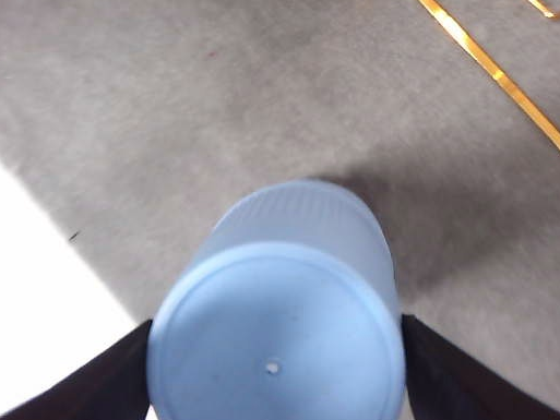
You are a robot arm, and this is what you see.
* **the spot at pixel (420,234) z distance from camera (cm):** 26
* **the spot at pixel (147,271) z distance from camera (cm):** 30
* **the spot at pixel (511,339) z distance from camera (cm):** 26
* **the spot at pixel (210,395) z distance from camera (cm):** 10
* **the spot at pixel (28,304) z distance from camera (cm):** 31
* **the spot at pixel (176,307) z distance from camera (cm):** 10
